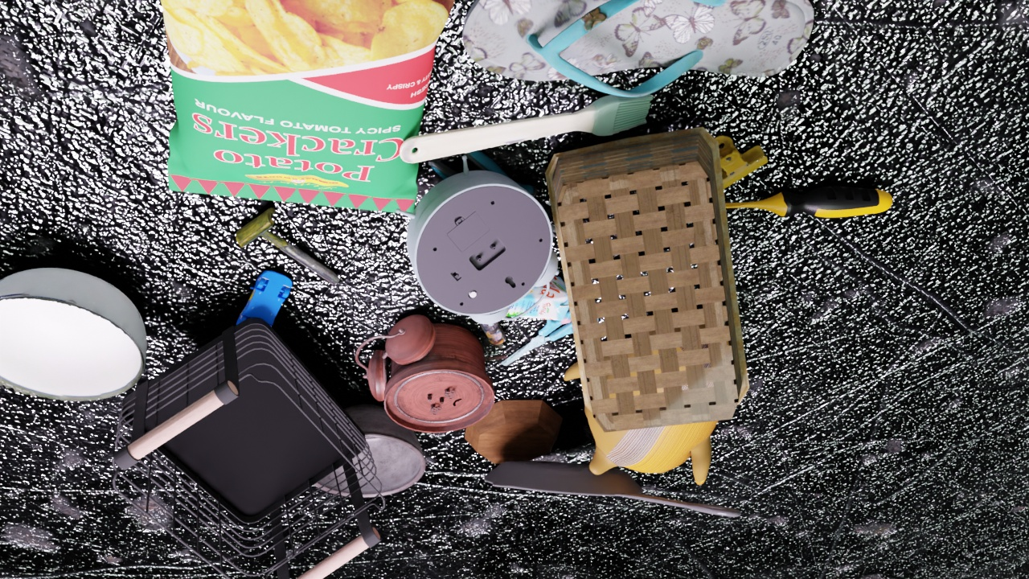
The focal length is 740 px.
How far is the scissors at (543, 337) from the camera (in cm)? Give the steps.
Edge pixels: (500, 363), (572, 326)
True size parallel to the image plane ≈ 9.0 cm
Size in pixels = √((572 - 500)² + (363 - 326)²) = 81 px
Distance = focal length · true size / size in pixels = 740 · 9.0 / 81 = 82.2 cm
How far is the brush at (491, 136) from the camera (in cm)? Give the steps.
Edge pixels: (401, 146), (649, 109)
True size parallel to the image plane ≈ 19.7 cm
Size in pixels = √((649 - 401)² + (146 - 109)²) = 251 px
Distance = focal length · true size / size in pixels = 740 · 19.7 / 251 = 58.1 cm
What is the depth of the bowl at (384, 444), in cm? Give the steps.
Edge pixels: (320, 480), (418, 480)
True size parallel to the image plane ≈ 12.0 cm
Size in pixels = 418 - 320 = 98 px
Distance = focal length · true size / size in pixels = 740 · 12.0 / 98 = 90.6 cm
